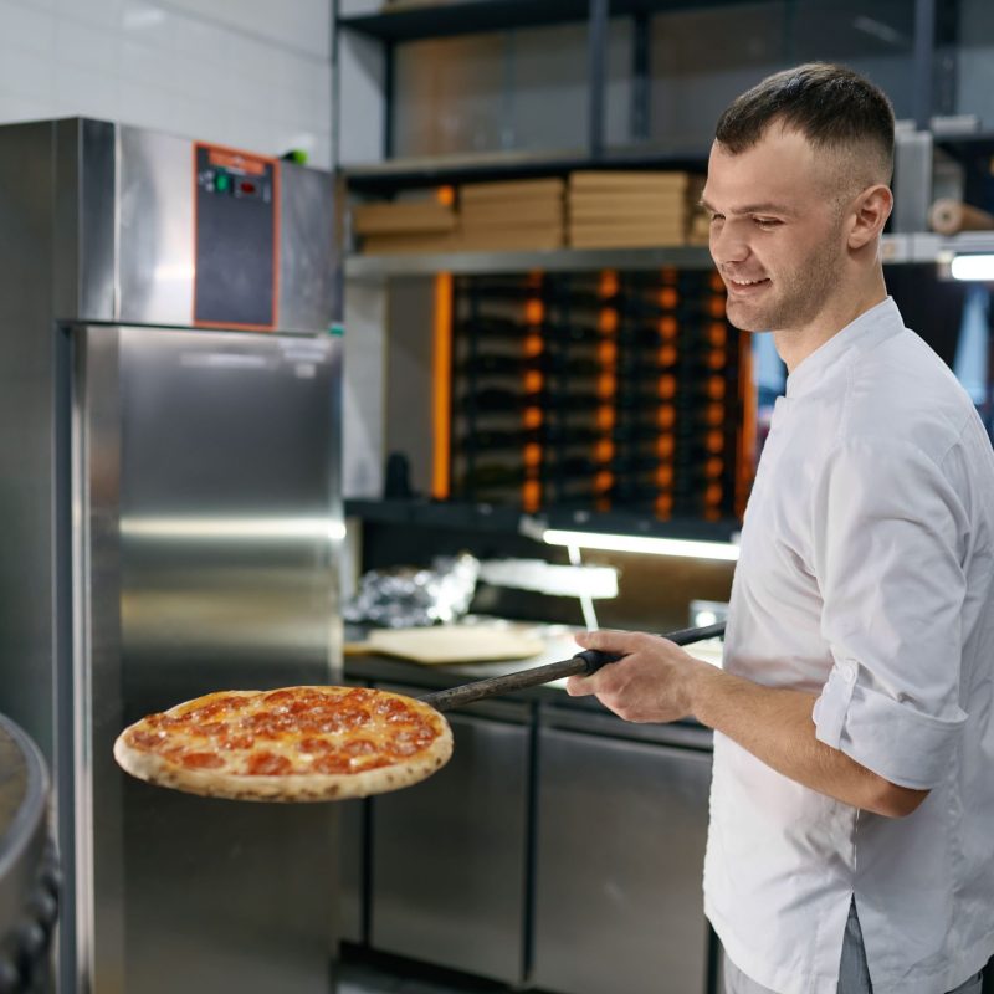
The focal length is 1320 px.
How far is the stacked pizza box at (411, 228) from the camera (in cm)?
407.8
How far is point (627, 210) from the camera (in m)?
3.650
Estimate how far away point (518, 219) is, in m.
3.863
